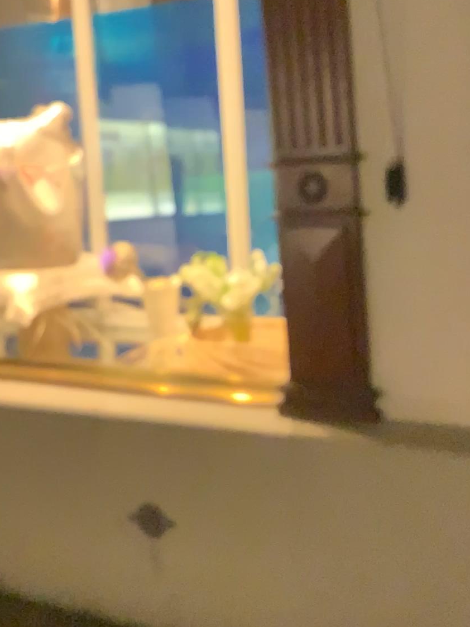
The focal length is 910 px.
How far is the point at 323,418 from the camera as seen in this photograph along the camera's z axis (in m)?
2.60

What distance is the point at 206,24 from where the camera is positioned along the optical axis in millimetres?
3570

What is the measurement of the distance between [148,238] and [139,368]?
86 cm

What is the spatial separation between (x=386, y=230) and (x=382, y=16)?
22.2 inches

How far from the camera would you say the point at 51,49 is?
13.2 ft

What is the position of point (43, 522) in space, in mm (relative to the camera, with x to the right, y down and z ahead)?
(-630, 685, 3091)

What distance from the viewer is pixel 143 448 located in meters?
2.81

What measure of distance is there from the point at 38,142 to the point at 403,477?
209 centimetres

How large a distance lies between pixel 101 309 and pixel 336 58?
1709mm

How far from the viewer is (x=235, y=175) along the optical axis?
3611mm

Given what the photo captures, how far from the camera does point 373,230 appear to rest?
2.46 meters

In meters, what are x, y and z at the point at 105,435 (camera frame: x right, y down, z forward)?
(-0.40, 0.37, 2.88)

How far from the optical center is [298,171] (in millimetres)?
2502

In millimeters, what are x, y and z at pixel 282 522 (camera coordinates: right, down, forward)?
(131, 581, 2600)

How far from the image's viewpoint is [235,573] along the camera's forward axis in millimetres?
2715

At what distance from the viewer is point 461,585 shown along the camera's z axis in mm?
2338
